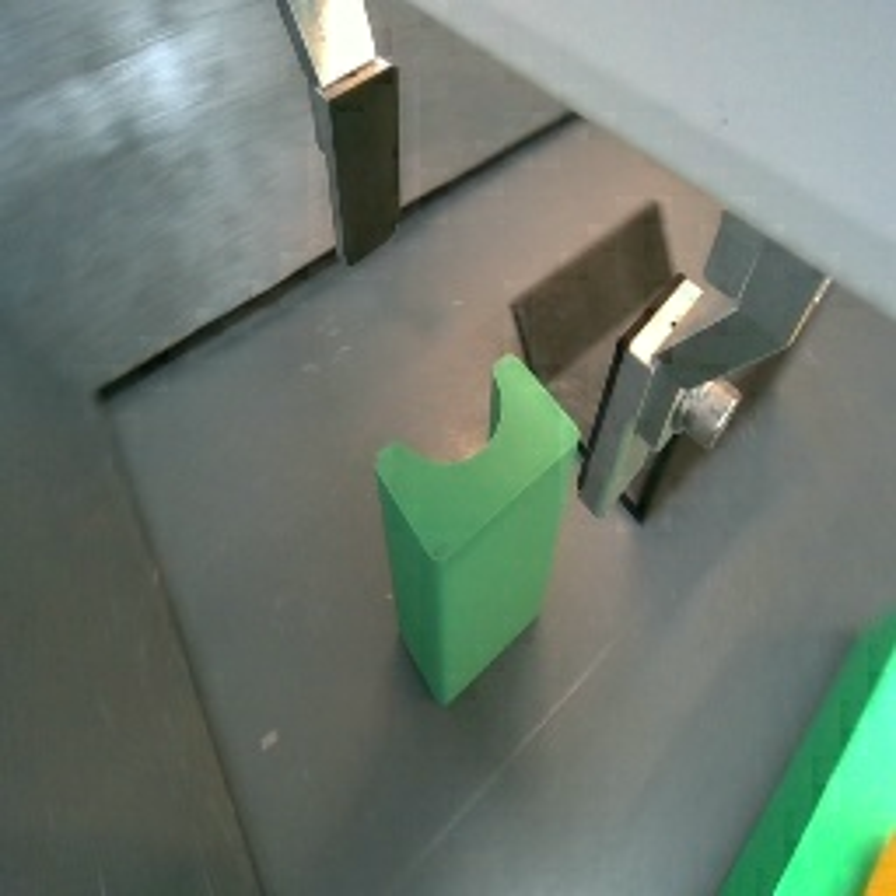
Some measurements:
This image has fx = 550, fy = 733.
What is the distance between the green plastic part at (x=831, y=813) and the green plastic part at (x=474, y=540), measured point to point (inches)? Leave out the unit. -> 5.2
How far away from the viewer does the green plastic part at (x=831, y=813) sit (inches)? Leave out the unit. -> 6.8
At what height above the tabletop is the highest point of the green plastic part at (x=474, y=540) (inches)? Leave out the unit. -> 4.0
